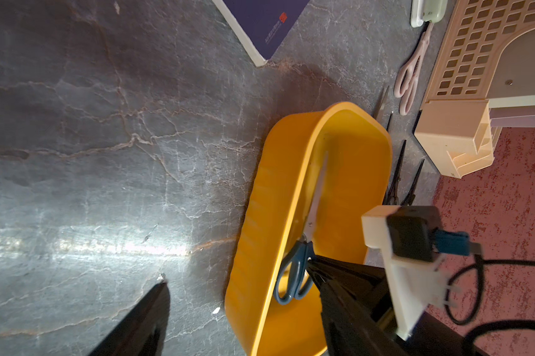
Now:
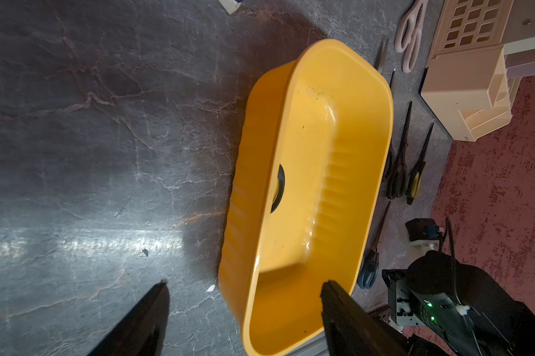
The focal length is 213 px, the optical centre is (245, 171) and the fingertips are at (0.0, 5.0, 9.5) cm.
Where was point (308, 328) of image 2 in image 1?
[304, 354]
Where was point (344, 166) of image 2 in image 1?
[345, 203]
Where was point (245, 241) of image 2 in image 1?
[257, 267]
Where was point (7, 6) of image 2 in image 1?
[77, 62]
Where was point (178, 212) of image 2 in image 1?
[195, 239]
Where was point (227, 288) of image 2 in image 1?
[233, 310]
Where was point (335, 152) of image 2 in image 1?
[338, 189]
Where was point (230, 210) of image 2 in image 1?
[241, 238]
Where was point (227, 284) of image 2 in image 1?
[233, 306]
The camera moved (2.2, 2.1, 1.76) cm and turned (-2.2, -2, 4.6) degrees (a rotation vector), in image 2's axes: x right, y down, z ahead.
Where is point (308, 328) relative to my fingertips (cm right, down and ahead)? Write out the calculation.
Same point in image 1: (304, 354)
Lens distortion: small
With the camera's turn undone = (304, 354) rotated by (2.2, 2, -4.6) degrees = (324, 337)
Parallax in x = 324 - 308 = 16 px
Pixels from centre = 324 - 245 = 79 px
Depth = (focal length × move right - pixels from centre × move ahead) / parallax = (213 × 2.2 - 79 × 1.76) / 16 = (468.6 - 139.04) / 16 = 329.56 / 16 = 20.6 cm
Right of the camera ≈ 6.2 cm
Down from the camera ≈ 14.2 cm
Offset = (right, down, depth) - fingertips = (6.2, 14.2, 20.6) - (0.0, 5.0, 9.5) = (6.2, 9.2, 11.1) cm
Between the fingers? no
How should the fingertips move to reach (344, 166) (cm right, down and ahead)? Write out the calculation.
Same point in image 1: (345, 203)
Lens distortion: small, but non-square pixels can throw off triangulation
Depth ≈ 26.2 cm
Right of the camera = (x - centre x) × depth / focal length = (344 - 245) × 26.2 / 213 = 12.2 cm
Down from the camera = (y - centre y) × depth / focal length = (166 - 171) × 26.2 / 213 = -0.6 cm
Offset = (right, down, depth) - fingertips = (12.2, -0.6, 26.2) - (0.0, 5.0, 9.5) = (12.2, -5.6, 16.7) cm
Between the fingers? no
